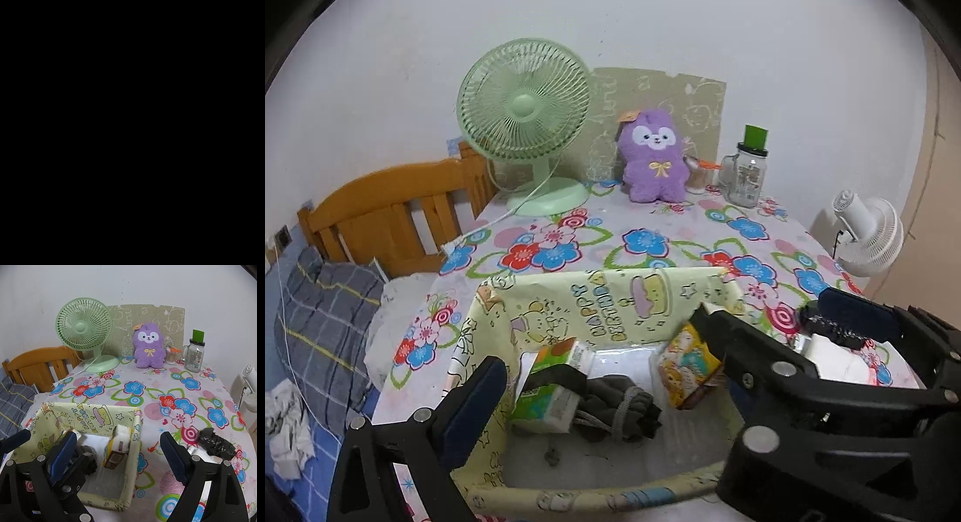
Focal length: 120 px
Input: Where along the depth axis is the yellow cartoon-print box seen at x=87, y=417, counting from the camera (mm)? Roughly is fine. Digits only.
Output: 216
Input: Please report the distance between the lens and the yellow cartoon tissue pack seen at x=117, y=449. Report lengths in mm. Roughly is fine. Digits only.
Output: 143
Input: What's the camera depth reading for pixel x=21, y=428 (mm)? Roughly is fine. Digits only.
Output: 549
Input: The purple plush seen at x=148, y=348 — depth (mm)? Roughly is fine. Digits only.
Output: 482
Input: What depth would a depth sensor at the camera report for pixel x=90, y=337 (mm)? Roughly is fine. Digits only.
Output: 389
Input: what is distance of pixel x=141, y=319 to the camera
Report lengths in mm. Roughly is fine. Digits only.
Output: 518
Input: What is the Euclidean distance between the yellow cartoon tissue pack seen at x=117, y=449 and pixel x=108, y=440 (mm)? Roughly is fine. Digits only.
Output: 104
